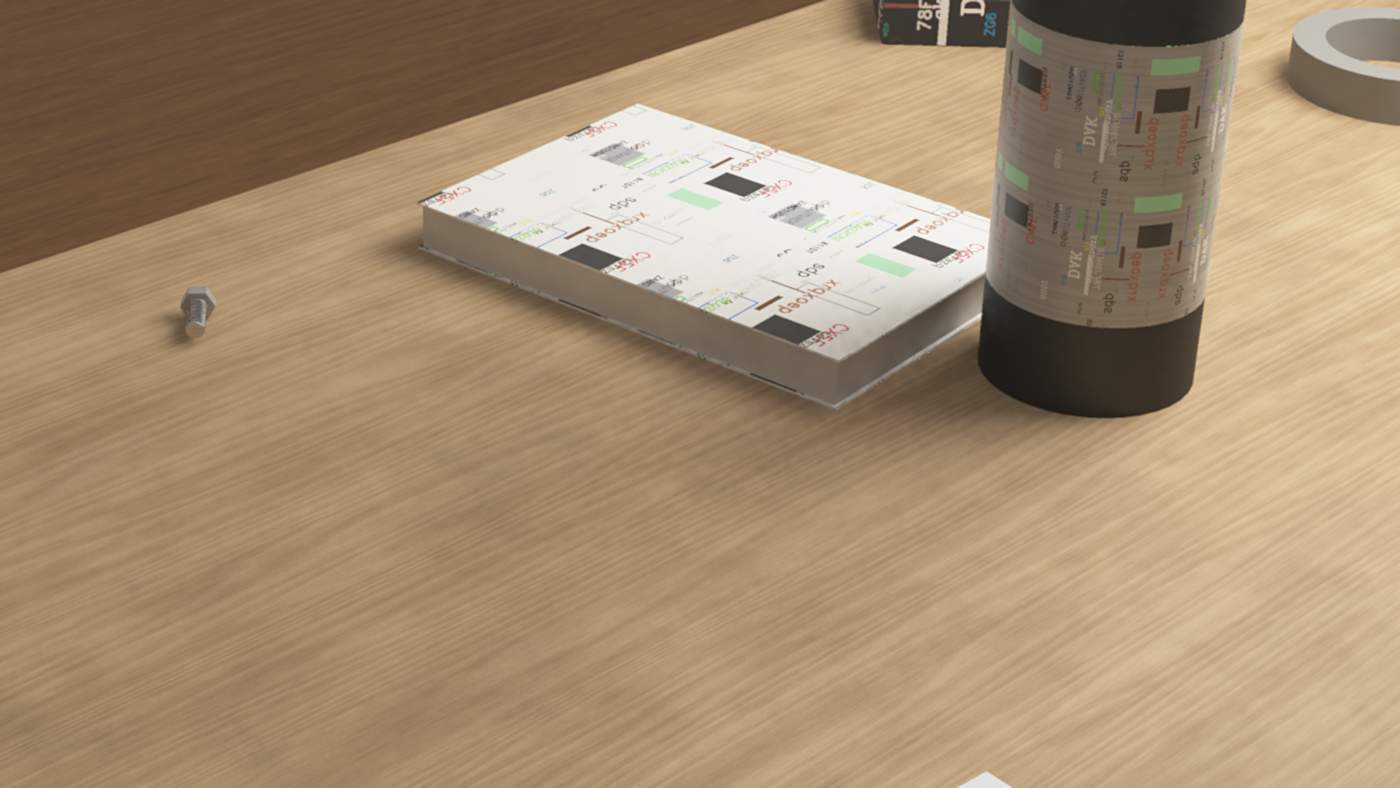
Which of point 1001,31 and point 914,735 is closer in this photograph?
point 914,735

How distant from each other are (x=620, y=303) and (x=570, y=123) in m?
0.22

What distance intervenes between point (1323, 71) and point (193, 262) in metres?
0.58

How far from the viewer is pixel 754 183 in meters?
1.15

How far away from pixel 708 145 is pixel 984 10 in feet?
0.81

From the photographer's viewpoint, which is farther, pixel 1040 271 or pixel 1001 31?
pixel 1001 31

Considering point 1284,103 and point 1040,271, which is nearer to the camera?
point 1040,271

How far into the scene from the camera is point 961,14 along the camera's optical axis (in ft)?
4.48

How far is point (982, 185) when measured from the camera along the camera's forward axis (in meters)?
1.22

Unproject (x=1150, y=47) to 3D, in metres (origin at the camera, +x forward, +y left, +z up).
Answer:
(0.944, -0.164, 0.126)

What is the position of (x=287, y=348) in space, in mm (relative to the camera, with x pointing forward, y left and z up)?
(1047, 167, 18)

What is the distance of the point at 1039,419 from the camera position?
1015 mm

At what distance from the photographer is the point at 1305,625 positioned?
2.923ft

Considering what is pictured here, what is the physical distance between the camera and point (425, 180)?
1.20 meters

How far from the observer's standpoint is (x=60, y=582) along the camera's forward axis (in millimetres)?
889

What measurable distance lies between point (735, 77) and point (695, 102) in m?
0.04

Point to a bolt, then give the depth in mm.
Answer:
(197, 309), 1053 mm

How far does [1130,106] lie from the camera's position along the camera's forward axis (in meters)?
0.95
